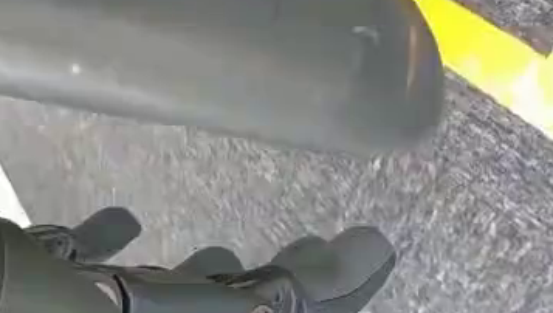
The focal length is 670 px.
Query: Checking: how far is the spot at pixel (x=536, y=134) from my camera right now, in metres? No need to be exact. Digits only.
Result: 0.42
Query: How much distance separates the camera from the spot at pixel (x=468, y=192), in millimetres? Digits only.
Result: 458
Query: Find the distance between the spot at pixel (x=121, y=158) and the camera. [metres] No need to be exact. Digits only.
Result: 0.78
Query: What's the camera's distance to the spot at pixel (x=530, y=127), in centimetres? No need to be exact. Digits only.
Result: 42
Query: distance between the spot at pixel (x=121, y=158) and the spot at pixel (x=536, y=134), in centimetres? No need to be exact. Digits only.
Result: 50
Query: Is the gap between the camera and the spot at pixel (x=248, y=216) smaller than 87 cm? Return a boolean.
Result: True
